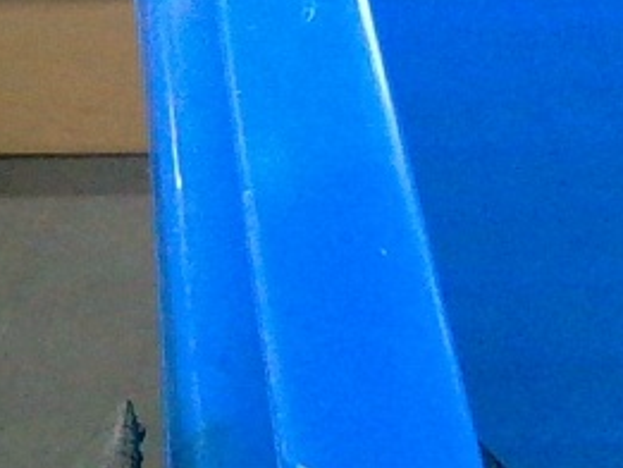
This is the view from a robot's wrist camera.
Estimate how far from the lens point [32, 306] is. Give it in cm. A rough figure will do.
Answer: It's about 73 cm away.
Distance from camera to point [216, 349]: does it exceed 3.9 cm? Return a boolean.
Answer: true
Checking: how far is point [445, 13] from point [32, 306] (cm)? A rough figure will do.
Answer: Roughly 52 cm in a straight line.
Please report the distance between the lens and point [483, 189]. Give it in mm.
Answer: The depth is 270 mm.
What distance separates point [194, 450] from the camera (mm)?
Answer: Depth: 77 mm.
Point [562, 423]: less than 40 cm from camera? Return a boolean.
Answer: true
